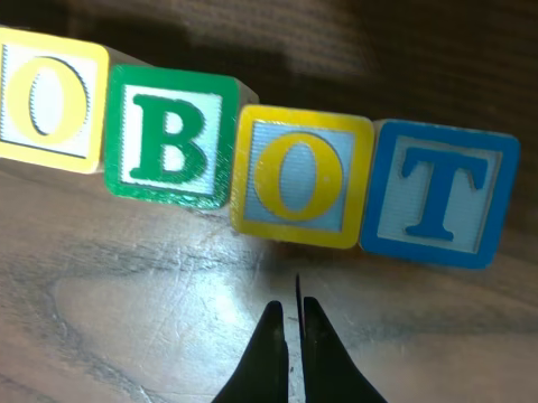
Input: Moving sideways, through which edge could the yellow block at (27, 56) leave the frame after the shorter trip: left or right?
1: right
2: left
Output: 2
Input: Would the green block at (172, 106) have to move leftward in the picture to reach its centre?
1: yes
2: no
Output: 2
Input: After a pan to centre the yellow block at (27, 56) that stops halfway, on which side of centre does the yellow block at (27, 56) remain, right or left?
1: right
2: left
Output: 2
